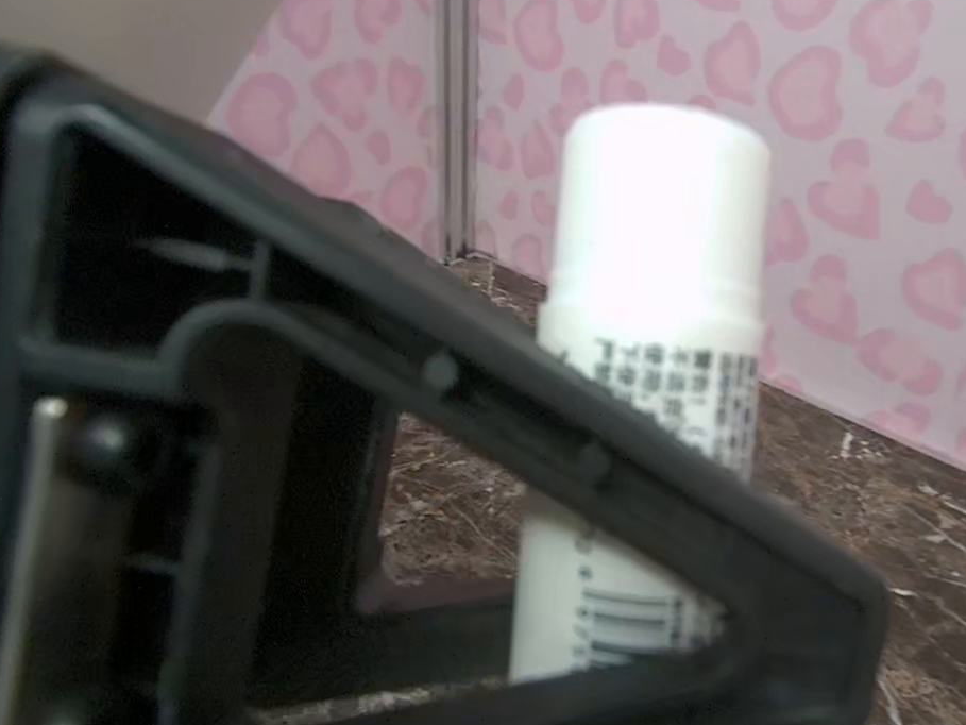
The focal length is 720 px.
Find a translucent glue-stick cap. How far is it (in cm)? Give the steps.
Position in the image: (664, 169)
Edges: (653, 318), (669, 106)
Apparent span = sqrt((669 - 653)^2 + (318 - 106)^2) = 213 px
Real span: about 2.0 cm
Distance = focal length * real span / apparent span = 720 * 2.0 / 213 = 6.8 cm
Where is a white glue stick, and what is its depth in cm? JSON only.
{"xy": [649, 316], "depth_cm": 7.1}
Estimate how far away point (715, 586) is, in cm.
6.5
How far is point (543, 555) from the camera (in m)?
0.076
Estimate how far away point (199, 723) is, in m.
0.063
